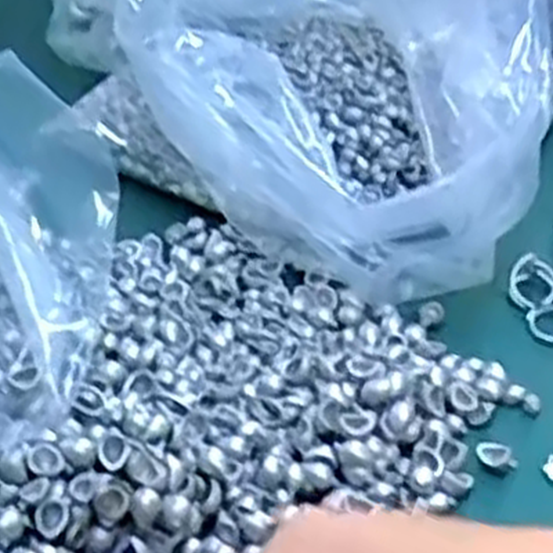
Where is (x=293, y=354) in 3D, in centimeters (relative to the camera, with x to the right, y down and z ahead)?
(0.7, 3.1, 41.9)

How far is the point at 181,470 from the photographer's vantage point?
354 millimetres

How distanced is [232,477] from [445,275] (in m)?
0.134

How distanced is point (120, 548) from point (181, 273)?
147mm

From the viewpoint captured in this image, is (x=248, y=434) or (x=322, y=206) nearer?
(x=248, y=434)

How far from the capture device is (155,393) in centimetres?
38.1

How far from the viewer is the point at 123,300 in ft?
1.425

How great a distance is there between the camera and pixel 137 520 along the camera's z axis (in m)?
0.337

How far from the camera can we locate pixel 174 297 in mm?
435

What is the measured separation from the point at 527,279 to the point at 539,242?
3.2 centimetres

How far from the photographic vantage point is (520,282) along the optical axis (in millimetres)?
443

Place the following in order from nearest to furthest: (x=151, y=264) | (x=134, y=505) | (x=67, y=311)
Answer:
(x=134, y=505) < (x=67, y=311) < (x=151, y=264)

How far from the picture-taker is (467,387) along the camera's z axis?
1.296 feet

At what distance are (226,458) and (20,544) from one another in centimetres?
7.4

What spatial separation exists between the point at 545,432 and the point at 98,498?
163mm

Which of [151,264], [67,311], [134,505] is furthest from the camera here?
[151,264]

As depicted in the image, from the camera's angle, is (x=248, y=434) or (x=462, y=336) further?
(x=462, y=336)

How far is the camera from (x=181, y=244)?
47.7cm

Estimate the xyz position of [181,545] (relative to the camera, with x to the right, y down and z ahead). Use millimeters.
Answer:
(-30, 86, 342)

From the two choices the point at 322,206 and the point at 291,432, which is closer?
the point at 291,432

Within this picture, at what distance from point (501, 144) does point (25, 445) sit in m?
0.216

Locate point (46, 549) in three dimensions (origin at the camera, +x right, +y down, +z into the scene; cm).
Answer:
(-6.9, 8.2, 32.3)

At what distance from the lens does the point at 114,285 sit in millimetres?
443
